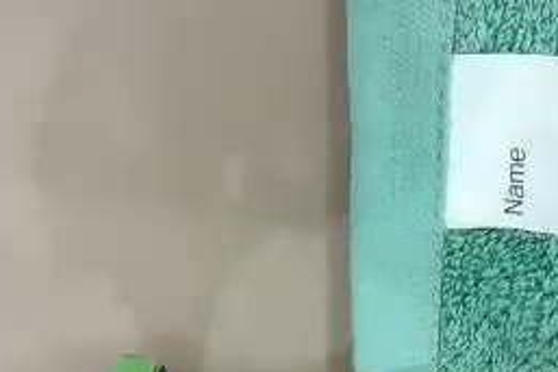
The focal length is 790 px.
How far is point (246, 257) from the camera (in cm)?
14.0
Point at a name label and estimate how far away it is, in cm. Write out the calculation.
Location: (539, 146)
Edges: (538, 231), (546, 57)
Apparent span = √((546 - 538)² + (231 - 57)²) = 174 px
Actual span ≈ 3.1 cm
Distance from the camera = focal length × actual span / apparent span = 790 × 3.1 / 174 = 14.1 cm
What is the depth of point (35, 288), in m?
0.139
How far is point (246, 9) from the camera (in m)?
0.123
